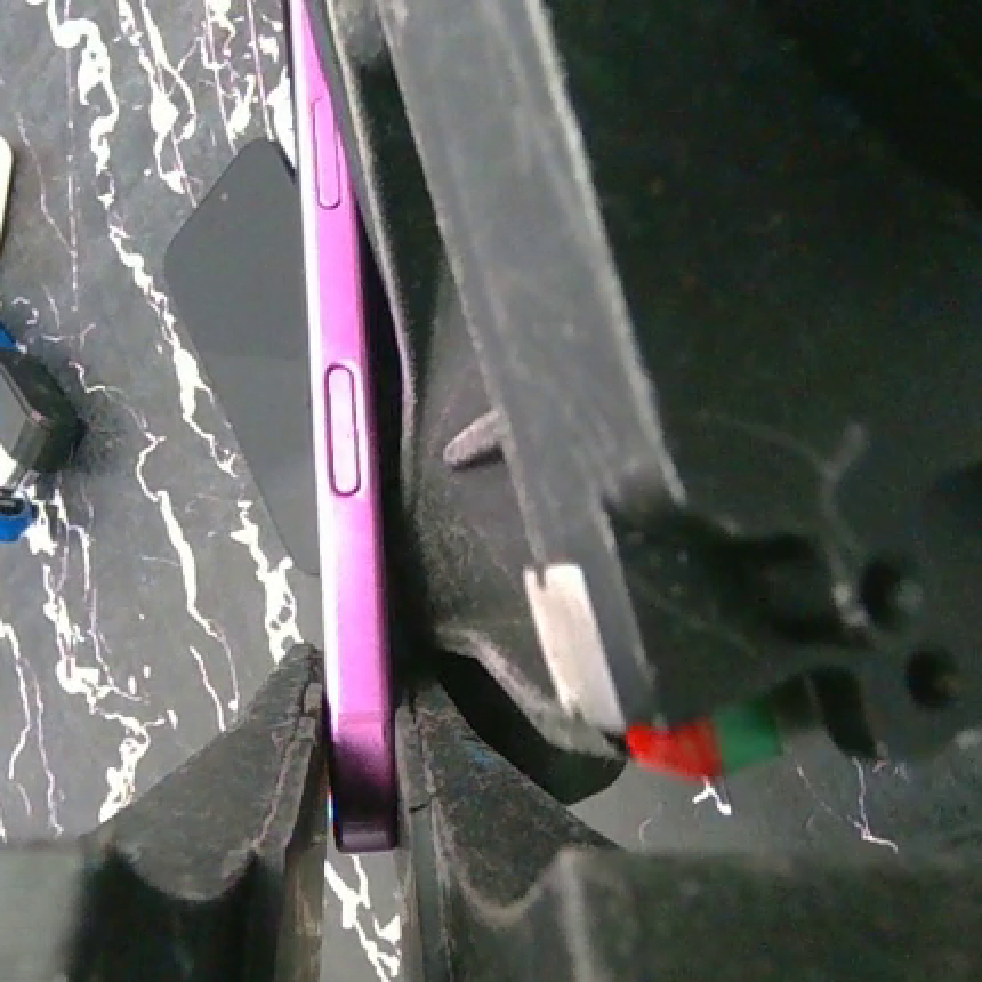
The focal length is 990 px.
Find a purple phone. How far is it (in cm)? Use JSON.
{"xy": [334, 298], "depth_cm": 12.1}
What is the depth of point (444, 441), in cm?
11.2
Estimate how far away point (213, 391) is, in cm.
37.6
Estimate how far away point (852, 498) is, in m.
0.04
